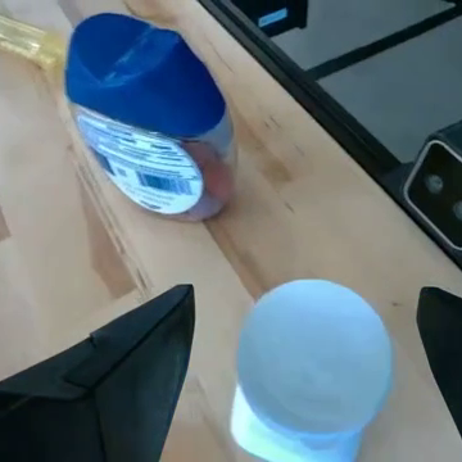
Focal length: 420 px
Before I go further, how long is the cap seen at <139, 78>? Measure in millimeters. No need to be exact. Write numbers in words. sixty-one millimetres
What width must the gripper clear to close on the cap seen at <139, 78>? Measure in millimeters. No need to be exact. Write numbers in words. thirty-eight millimetres
What's the camera depth reading for the cap seen at <139, 78>? Measure in millimeters. No need to be exact. Write numbers in words. one hundred fifty-two millimetres
